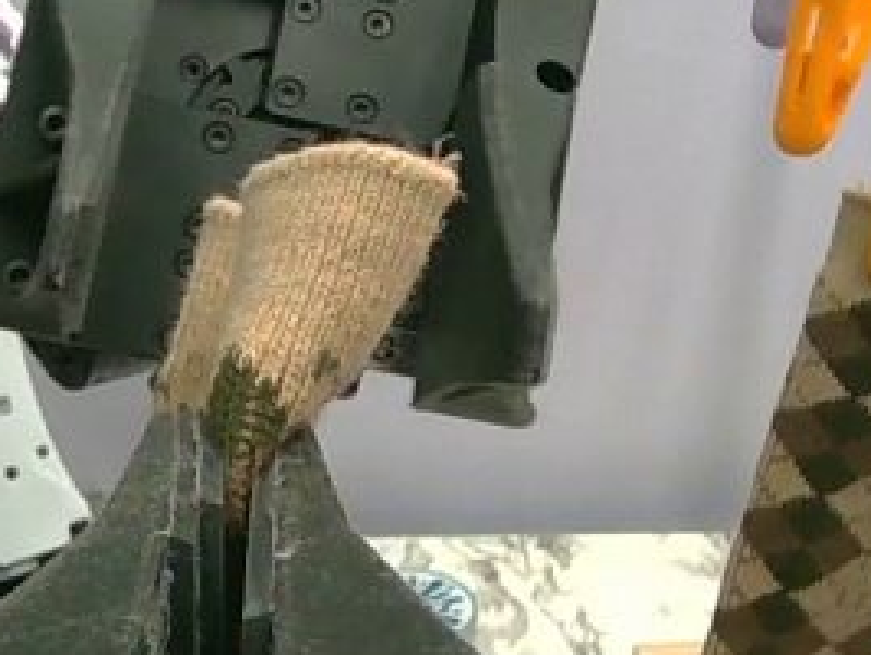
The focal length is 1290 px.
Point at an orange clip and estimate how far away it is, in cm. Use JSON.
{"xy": [833, 27], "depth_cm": 33.4}
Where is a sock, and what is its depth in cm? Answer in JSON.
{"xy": [833, 574], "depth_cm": 32.9}
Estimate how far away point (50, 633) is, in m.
0.08
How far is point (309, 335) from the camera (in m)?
0.13
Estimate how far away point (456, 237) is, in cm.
21.1
